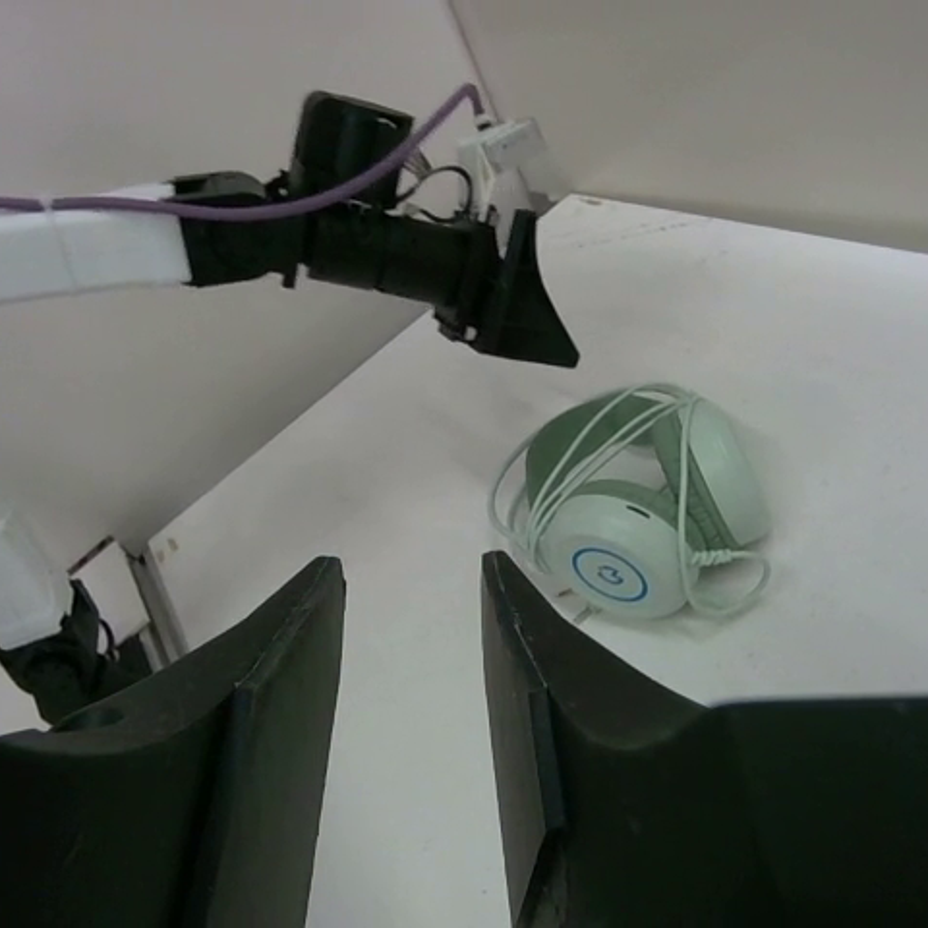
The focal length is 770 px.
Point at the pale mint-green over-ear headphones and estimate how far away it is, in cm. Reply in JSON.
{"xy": [631, 546], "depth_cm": 46.1}
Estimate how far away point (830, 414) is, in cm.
55.9
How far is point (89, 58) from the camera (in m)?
0.761
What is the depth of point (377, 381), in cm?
91.1
